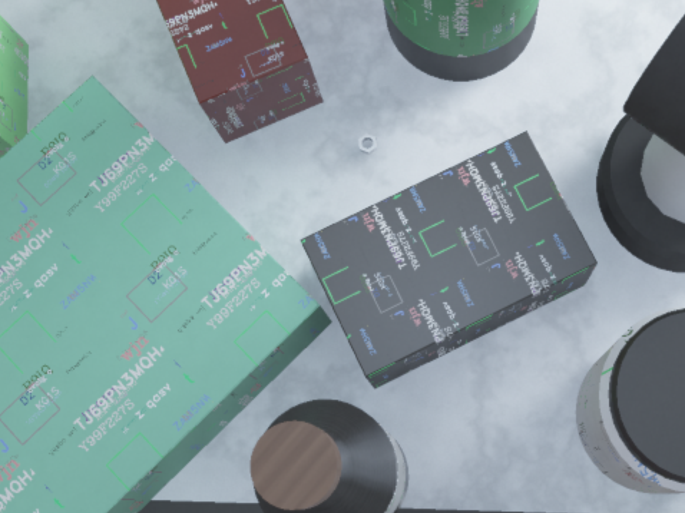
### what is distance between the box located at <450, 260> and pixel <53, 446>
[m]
0.214

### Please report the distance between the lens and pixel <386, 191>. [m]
0.669

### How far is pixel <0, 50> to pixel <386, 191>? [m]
0.222

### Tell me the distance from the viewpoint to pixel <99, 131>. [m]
0.627

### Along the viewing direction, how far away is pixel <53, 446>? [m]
0.597

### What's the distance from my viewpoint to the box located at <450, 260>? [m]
0.592

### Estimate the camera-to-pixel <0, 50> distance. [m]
0.661

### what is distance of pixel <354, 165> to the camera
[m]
0.674

